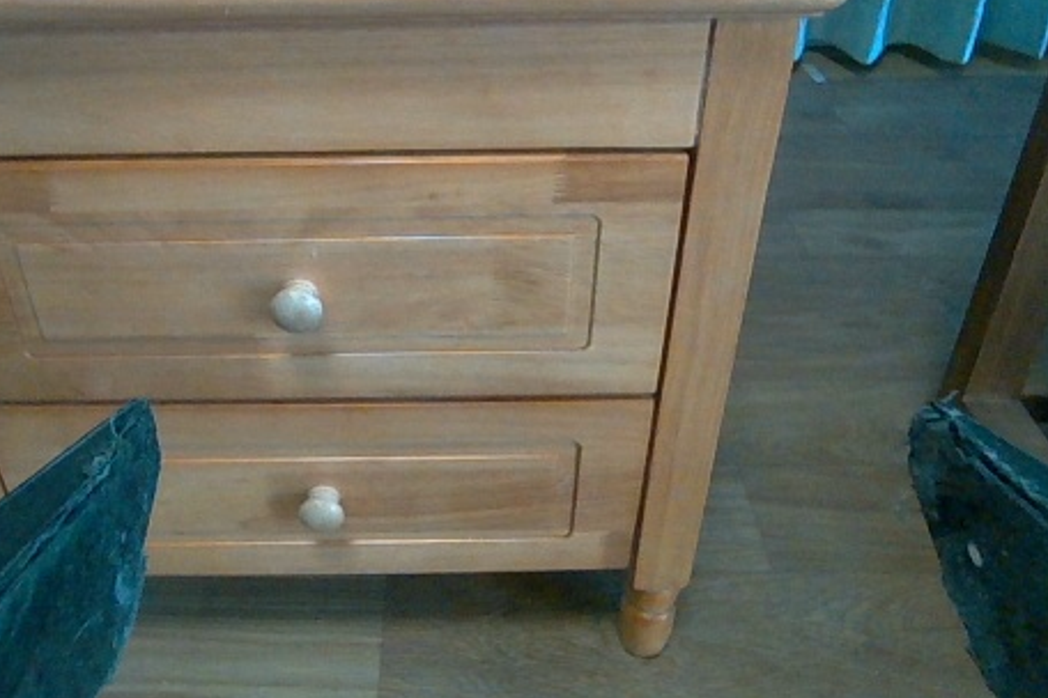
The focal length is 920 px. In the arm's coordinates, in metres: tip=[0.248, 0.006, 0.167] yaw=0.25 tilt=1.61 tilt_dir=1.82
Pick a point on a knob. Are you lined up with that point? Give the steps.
Knob: at (299, 304)
Going straight down, the gripper lands: below the image
Gap right in the image ≈ -0.082 m
Gap up in the image ≈ 0.292 m
Image right, in the arm's axes = (cos(yaw), sin(yaw)) = (cos(0.25), sin(0.25)) = (0.969, 0.247)
Image up, in the arm's axes = (-sin(yaw), cos(yaw)) = (-0.247, 0.969)
Move = gap right · image right + gap up · image up = -0.082 · (0.969, 0.247) + 0.292 · (-0.247, 0.969) = (-0.152, 0.263) m
New position = tip + move = (0.248, 0.006) + (-0.152, 0.263) = (0.096, 0.269) m
Length of the move = √((-0.152)² + 0.263²) = 0.304 m
Lined up (within 0.02 m)? 0.304 ≥ 0.02, so no
